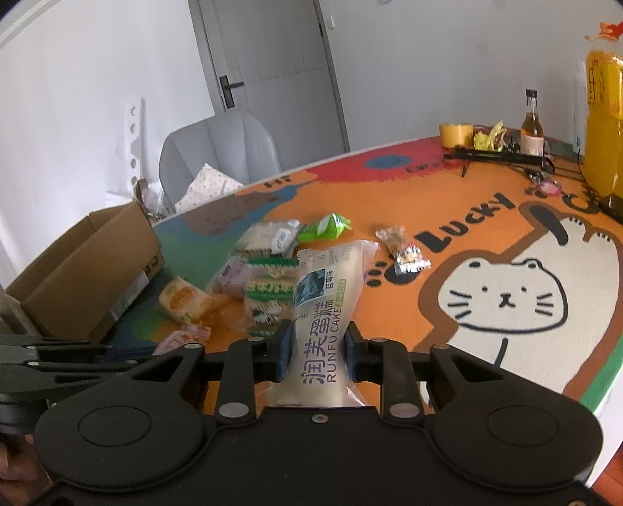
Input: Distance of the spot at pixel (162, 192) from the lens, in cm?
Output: The spot at pixel (162, 192) sits about 163.1 centimetres away.
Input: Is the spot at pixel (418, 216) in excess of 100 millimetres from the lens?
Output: yes
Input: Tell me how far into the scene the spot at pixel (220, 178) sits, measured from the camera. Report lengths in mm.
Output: Its depth is about 1057 millimetres.
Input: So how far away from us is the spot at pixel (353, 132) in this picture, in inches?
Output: The spot at pixel (353, 132) sits about 76.7 inches away.
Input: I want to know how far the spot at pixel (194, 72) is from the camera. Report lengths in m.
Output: 1.508 metres.
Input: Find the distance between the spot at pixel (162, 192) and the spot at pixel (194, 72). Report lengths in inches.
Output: Close to 32.8 inches.
